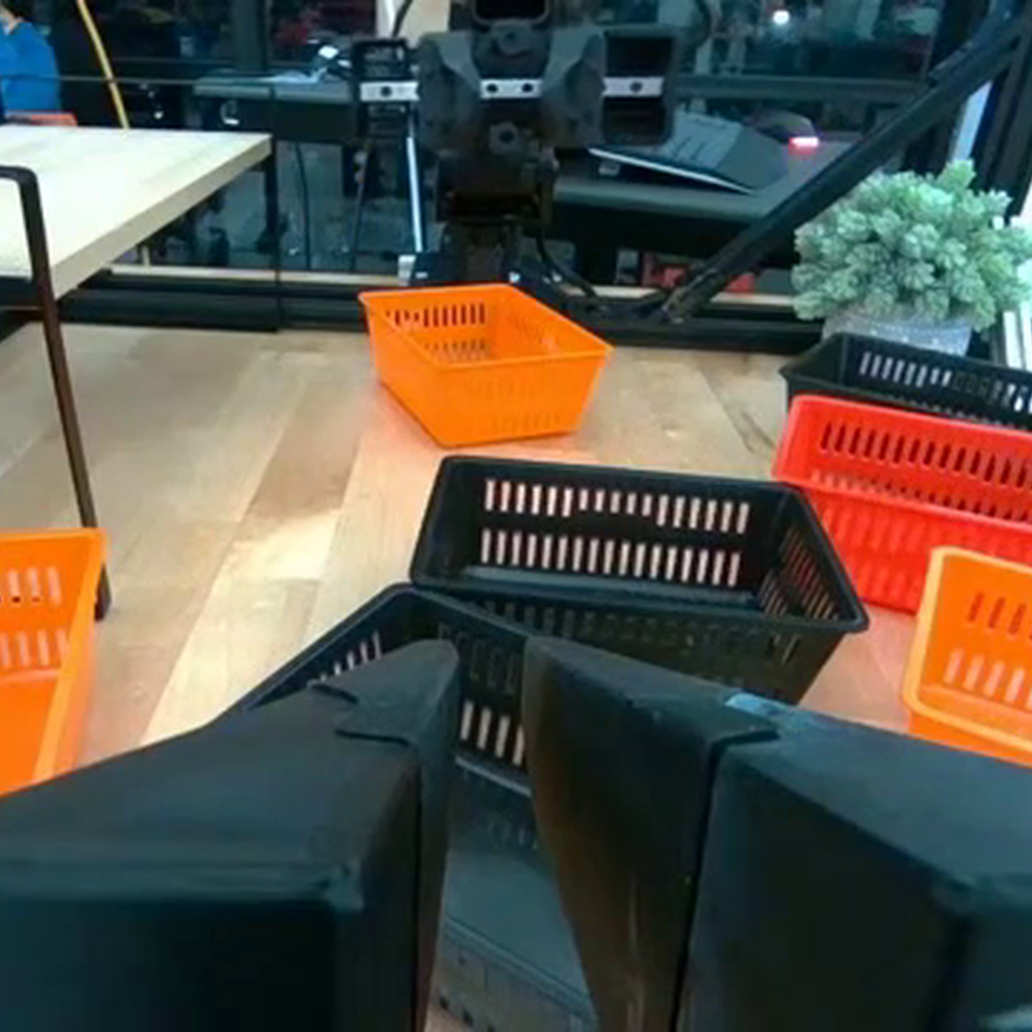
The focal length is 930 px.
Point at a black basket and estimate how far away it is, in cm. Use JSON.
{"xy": [669, 569], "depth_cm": 41.7}
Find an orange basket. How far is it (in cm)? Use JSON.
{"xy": [477, 325], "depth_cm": 65.7}
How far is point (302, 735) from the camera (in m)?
0.06
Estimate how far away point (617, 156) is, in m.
1.02
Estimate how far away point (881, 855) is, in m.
0.04
